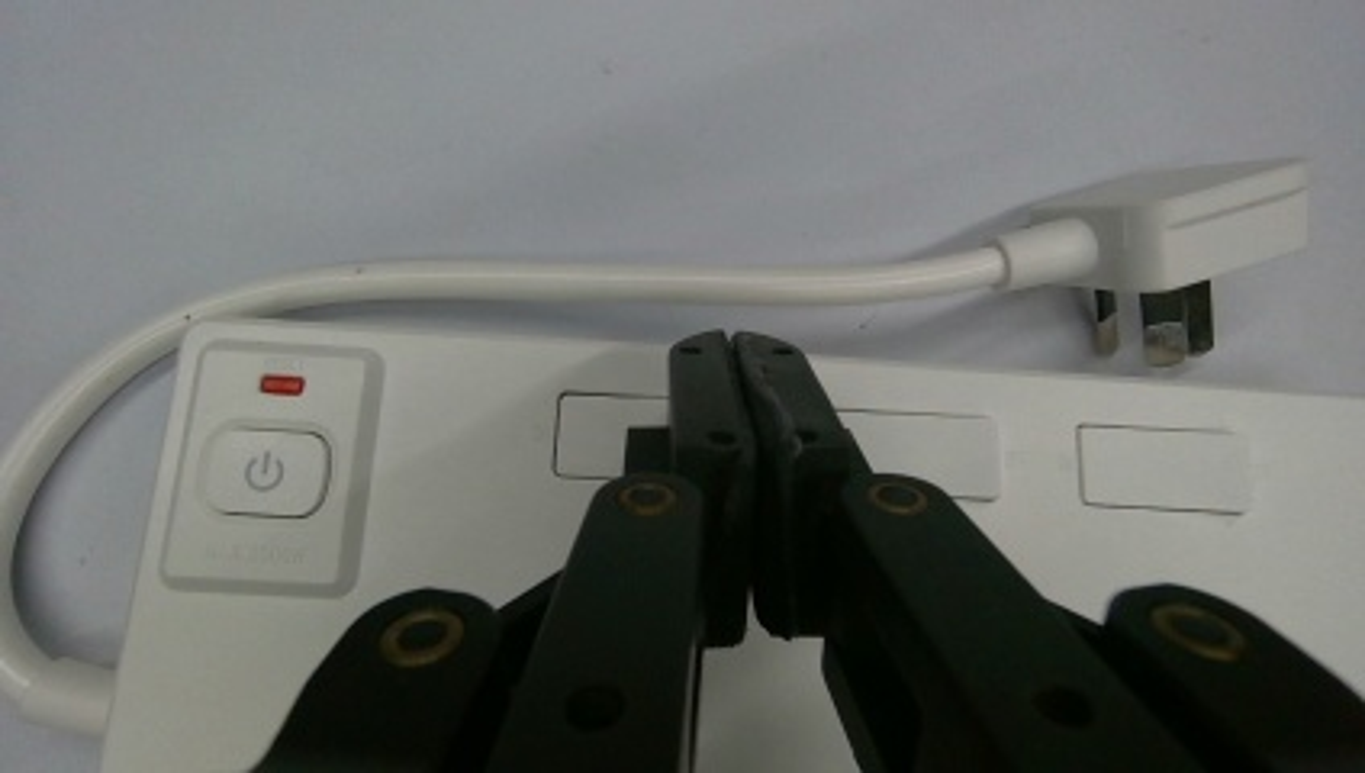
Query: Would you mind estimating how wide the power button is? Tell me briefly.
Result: roughly 1.3 centimeters
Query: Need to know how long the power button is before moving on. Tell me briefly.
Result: Best guess, 1.8 centimeters.
